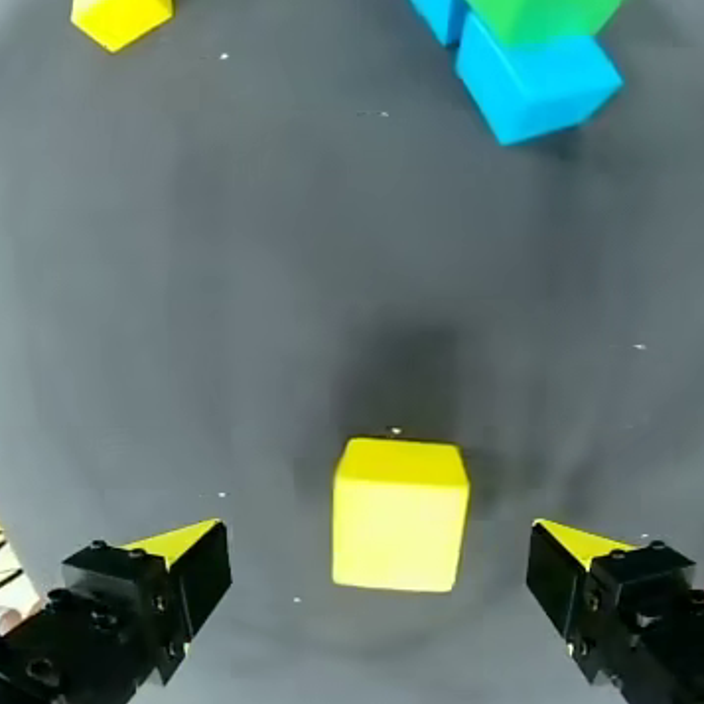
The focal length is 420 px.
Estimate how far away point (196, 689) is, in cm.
14.8
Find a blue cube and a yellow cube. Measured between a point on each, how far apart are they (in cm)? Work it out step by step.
Blue cube: at (531, 89), depth ≈ 7.3 cm
Yellow cube: at (401, 492), depth ≈ 8.9 cm
Gap across the image ≈ 9.4 cm
Depth gap = 8.9 - 7.3 = 1.6 cm
Distance = sqrt(gap across the image^2 + depth gap^2) = sqrt(9.4^2 + 1.6^2) = 9.5 cm
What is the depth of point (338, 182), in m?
0.107
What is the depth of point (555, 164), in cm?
10.2
